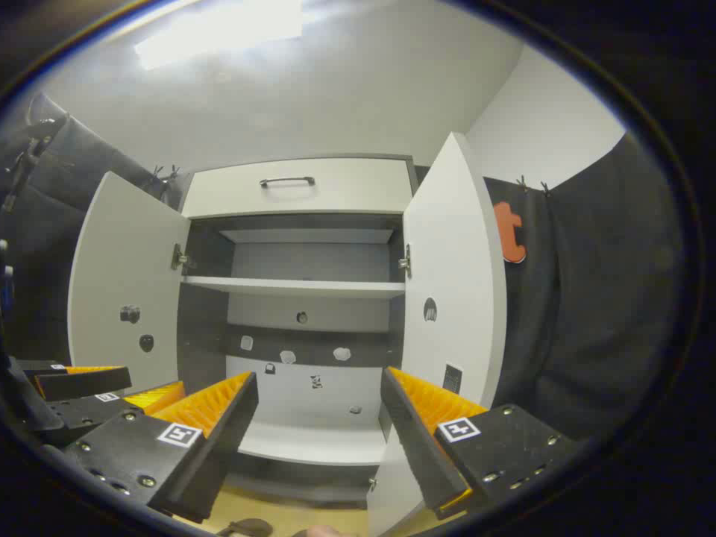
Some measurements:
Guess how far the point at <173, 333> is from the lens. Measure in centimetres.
35.4cm
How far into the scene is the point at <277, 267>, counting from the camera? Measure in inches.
26.4in
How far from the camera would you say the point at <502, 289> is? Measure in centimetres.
16.8cm
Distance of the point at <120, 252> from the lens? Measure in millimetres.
225mm
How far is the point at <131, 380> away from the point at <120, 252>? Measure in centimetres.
24.3cm
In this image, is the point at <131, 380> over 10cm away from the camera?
yes
